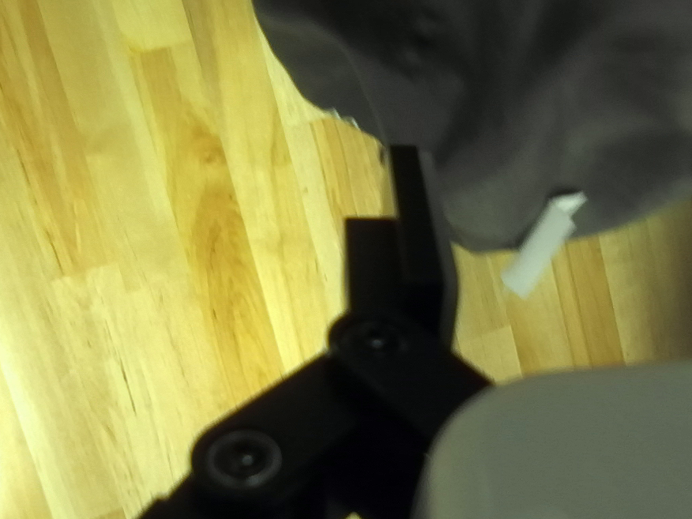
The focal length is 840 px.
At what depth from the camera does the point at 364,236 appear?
13.0cm

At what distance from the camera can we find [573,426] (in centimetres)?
7.4

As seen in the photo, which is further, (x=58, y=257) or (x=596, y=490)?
(x=58, y=257)

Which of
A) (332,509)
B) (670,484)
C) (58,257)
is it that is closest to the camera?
(670,484)

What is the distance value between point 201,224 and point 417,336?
1.593ft

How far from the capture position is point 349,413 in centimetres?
10.0

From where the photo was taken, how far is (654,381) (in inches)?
3.07

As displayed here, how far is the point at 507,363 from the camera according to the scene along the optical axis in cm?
65.7

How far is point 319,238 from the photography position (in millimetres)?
604

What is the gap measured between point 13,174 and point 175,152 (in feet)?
0.349

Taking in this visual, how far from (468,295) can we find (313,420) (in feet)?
1.807

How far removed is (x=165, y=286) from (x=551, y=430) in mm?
516

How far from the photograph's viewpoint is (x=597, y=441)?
0.238ft

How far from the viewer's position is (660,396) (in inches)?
3.00

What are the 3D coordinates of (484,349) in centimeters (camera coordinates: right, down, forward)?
(10.5, 6.8, 65.0)

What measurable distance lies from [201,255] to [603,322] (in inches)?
12.71

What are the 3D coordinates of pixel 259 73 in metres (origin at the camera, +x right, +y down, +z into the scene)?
(-0.061, -0.130, 0.577)

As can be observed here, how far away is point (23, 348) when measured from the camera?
0.537 metres

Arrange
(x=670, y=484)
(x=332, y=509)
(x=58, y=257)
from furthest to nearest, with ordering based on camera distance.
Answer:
(x=58, y=257) → (x=332, y=509) → (x=670, y=484)

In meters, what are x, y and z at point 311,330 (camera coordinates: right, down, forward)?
(-0.025, 0.051, 0.607)

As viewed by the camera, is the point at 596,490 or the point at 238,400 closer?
the point at 596,490

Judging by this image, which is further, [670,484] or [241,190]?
[241,190]

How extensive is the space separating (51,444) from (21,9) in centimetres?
28.6
